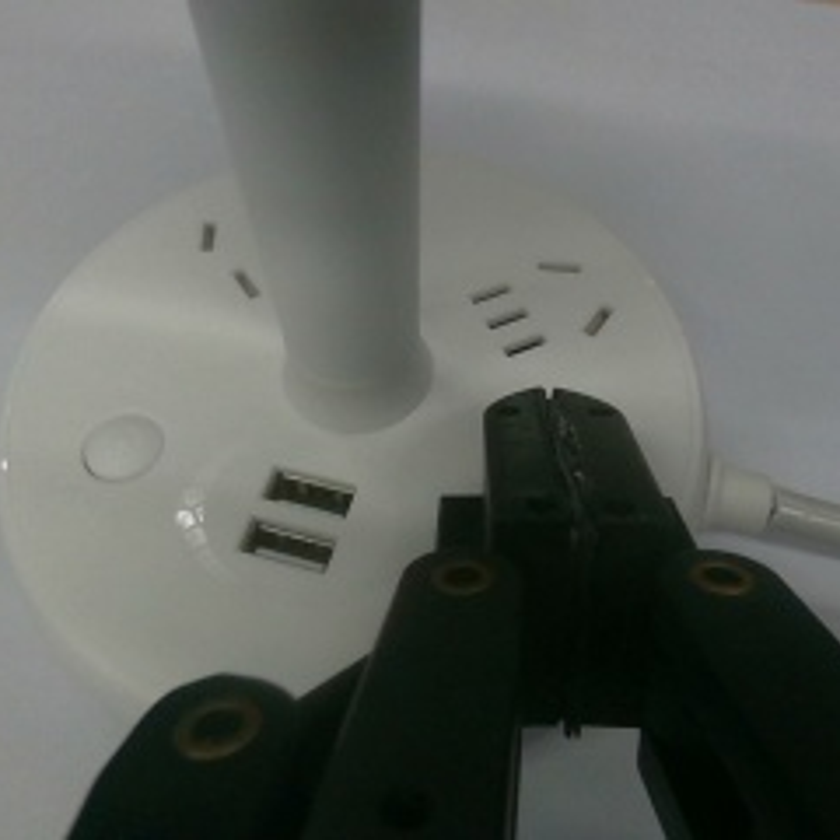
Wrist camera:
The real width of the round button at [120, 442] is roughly 11 mm.
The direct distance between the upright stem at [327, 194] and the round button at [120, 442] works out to 59 mm.
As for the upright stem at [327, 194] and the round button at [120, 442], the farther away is the round button.
